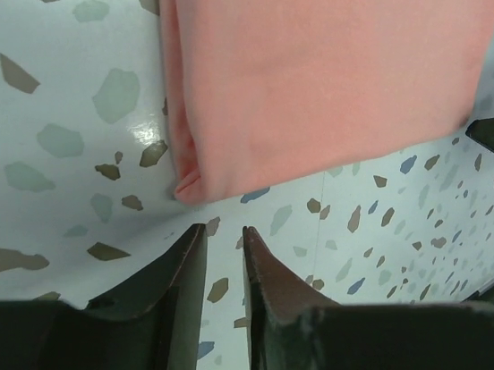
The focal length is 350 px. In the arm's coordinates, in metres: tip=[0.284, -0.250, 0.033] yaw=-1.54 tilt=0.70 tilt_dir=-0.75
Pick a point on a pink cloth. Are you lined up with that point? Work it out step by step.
Pink cloth: at (310, 64)
Spot straight below the gripper: (198, 208)
Offset right in the picture: about 0.053 m
Offset up in the picture: about 0.066 m
Picture right, in the arm's axes = (cos(yaw), sin(yaw)) = (cos(-1.54), sin(-1.54)) = (0.031, -1.000)
Picture up, in the arm's axes = (-sin(yaw), cos(yaw)) = (1.000, 0.031)
Move = offset right * picture right + offset up * picture up = 0.053 * (0.031, -1.000) + 0.066 * (1.000, 0.031) = (0.068, -0.051) m
Goal = tip + move = (0.284, -0.250) + (0.068, -0.051) = (0.352, -0.301) m
Distance to move = sqrt(0.068^2 + (-0.051)^2) = 0.085 m
Lined up (within 0.02 m)? 0.085 >= 0.02, so no
